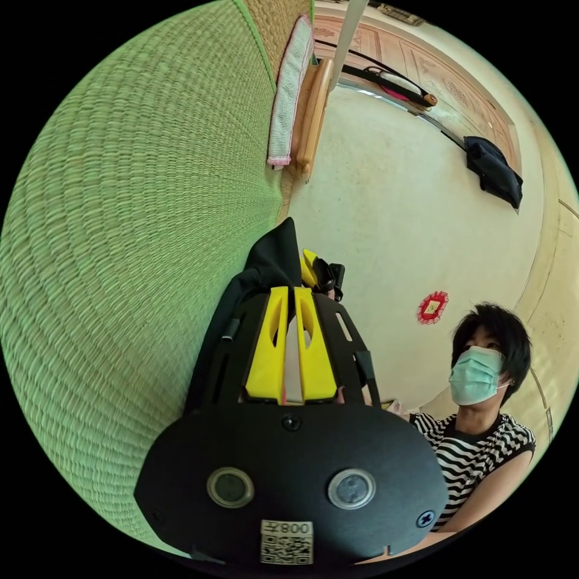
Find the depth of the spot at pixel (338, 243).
It's roughly 81.3 centimetres from the lens.

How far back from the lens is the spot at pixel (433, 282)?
Maybe 86.5 centimetres.

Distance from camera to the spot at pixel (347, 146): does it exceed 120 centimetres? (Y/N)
N

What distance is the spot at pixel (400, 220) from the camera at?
Around 71.1 centimetres.

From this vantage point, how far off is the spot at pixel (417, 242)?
Roughly 75.2 centimetres.

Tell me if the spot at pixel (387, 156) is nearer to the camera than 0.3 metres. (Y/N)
N

